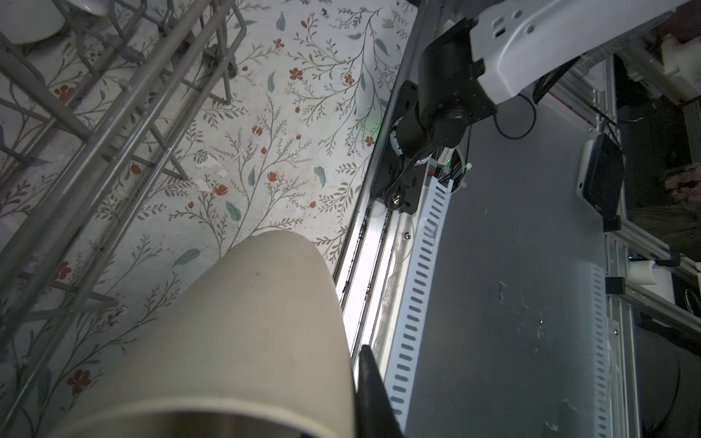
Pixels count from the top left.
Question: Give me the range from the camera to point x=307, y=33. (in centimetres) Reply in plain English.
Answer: It's roughly 35.3 cm from the lens.

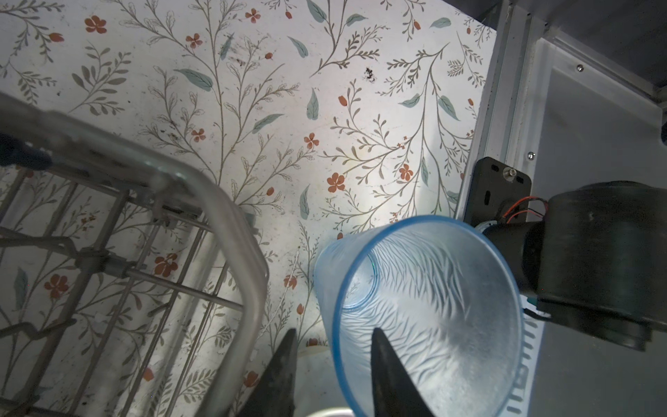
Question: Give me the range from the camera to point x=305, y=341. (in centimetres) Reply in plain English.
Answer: It's roughly 21.2 cm from the lens.

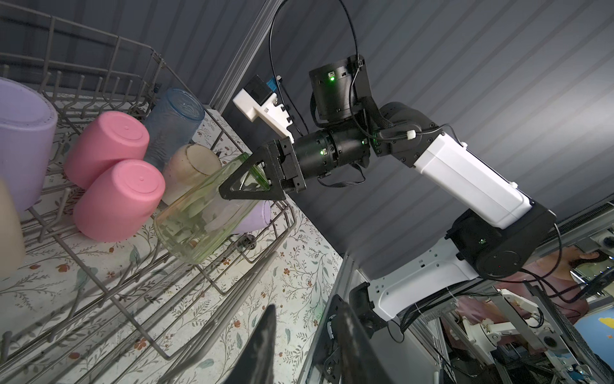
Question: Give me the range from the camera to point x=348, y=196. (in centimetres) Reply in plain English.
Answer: It's roughly 75.6 cm from the lens.

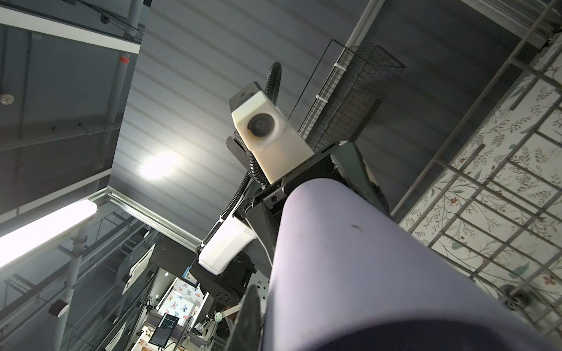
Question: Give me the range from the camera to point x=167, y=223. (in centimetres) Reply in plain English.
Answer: It's roughly 84.3 cm from the lens.

